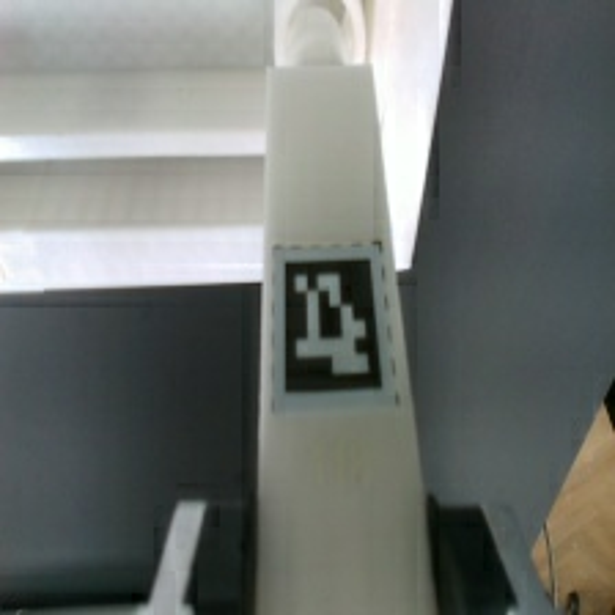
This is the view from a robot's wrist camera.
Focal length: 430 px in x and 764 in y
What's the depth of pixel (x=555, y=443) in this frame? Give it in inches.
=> 13.3 inches
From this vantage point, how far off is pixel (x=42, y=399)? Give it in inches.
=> 11.1 inches
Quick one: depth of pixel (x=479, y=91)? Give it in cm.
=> 20.4 centimetres
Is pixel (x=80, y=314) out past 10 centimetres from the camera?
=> yes
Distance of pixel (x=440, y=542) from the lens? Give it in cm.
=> 7.2 centimetres
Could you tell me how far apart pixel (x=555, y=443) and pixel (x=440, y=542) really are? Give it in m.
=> 0.316 metres
